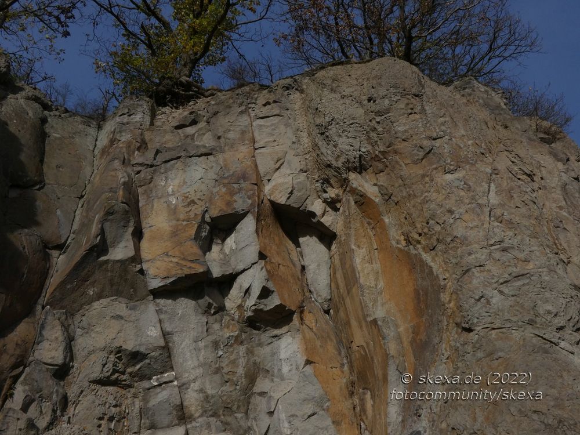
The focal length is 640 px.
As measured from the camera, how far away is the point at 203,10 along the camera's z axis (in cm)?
1162

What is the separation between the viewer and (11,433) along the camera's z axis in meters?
5.59

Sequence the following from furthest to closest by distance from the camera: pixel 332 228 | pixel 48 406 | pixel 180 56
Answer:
pixel 180 56 → pixel 332 228 → pixel 48 406

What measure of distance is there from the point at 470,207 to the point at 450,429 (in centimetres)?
206

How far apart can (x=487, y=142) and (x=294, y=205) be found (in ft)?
7.14

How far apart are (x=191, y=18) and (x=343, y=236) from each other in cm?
643

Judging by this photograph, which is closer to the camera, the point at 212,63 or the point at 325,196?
the point at 325,196

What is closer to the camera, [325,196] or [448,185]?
[448,185]

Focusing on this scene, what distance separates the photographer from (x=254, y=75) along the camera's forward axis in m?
13.1

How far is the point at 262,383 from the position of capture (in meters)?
6.07

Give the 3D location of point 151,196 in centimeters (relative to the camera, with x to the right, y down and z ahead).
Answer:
(-159, -24, 736)

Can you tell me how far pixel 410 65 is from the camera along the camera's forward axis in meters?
7.44

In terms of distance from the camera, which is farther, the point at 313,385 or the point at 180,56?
the point at 180,56

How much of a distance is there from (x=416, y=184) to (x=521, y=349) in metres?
2.00

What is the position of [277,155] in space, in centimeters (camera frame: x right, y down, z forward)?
(-15, -75, 769)

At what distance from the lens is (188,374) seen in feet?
20.1

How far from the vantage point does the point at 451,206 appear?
5.95 m

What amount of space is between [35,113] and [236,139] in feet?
8.65

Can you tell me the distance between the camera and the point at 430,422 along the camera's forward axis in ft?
16.3

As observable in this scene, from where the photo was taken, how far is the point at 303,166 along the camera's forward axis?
24.7ft

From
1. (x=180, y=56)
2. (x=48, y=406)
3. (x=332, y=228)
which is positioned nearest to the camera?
(x=48, y=406)

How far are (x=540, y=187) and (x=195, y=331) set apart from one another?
149 inches

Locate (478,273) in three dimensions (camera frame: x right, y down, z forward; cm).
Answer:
(159, 47, 542)
